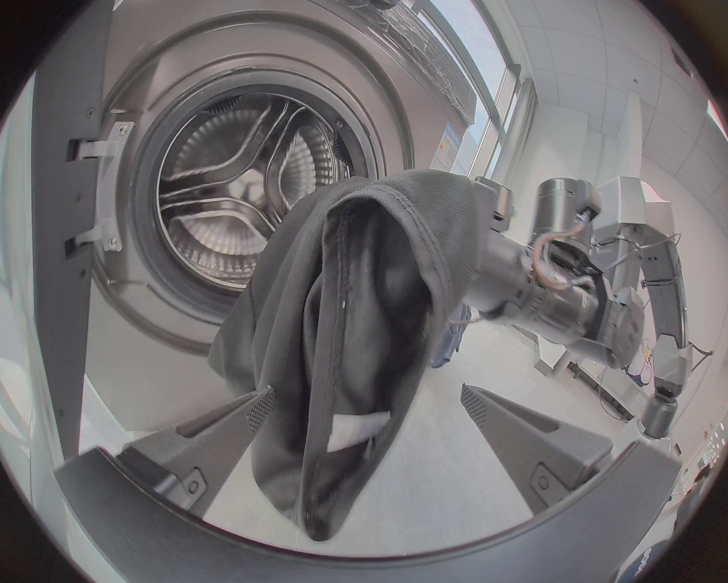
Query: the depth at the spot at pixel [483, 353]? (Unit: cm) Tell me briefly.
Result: 117.4 centimetres.
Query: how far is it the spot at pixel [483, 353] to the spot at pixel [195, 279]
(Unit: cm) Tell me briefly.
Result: About 147.7 centimetres, straight-line.
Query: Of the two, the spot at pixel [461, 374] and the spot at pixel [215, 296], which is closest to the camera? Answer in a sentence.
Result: The spot at pixel [215, 296] is the nearer one.
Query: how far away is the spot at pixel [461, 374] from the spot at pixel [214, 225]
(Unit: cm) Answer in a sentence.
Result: They're about 112.0 centimetres apart.
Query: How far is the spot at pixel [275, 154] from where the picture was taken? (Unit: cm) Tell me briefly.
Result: Maybe 38.3 centimetres.
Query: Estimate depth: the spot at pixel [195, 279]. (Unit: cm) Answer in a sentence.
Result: That's 22.7 centimetres.
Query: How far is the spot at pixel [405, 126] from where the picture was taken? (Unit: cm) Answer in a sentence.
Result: I'd estimate 23.7 centimetres.
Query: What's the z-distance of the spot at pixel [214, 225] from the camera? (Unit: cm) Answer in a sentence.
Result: The depth is 39.6 centimetres.
